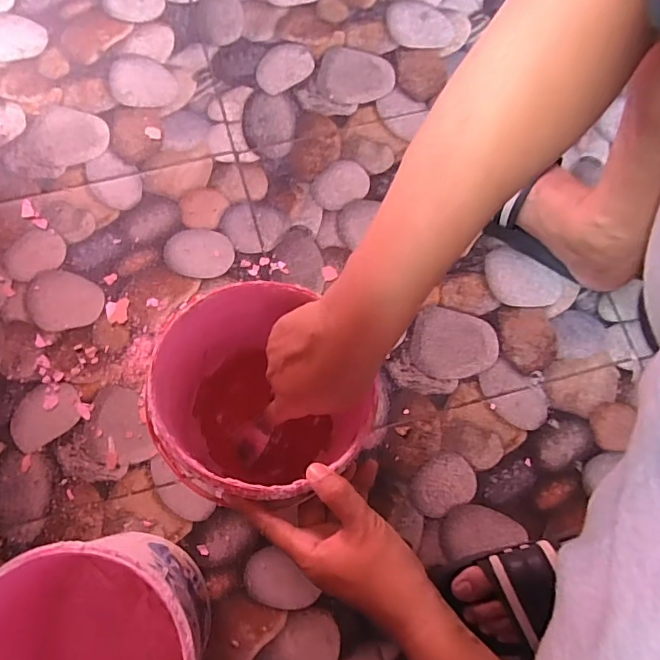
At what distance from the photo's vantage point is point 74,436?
1.684ft

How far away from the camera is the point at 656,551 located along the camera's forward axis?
10.28 inches

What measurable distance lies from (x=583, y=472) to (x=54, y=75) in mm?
858

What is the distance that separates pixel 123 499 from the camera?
19.56 inches

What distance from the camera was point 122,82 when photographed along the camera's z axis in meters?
0.69

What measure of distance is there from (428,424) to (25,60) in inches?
28.94

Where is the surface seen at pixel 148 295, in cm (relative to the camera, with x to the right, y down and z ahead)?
(-22.8, -4.0, 58.5)

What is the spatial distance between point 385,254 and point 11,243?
0.52 metres

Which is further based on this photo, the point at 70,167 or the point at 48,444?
the point at 70,167

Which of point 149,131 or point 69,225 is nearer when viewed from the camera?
point 69,225

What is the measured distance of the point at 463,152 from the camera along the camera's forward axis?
293 millimetres

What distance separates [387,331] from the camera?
0.32 m

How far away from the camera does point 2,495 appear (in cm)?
47.9

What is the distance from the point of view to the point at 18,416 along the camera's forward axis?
1.670 ft

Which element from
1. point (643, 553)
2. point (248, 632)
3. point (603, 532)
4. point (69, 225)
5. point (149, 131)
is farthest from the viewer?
point (149, 131)

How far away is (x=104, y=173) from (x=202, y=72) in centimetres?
20.6

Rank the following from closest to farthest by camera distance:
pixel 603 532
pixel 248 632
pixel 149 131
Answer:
pixel 603 532, pixel 248 632, pixel 149 131

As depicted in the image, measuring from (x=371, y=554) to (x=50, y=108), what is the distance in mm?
699

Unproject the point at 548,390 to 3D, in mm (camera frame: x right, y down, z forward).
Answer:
(258, 79, 621)

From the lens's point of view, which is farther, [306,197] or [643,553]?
[306,197]

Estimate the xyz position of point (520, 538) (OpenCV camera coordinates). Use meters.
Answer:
(0.211, 0.240, 0.553)

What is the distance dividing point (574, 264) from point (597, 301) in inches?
3.07

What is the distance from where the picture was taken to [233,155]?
672 millimetres
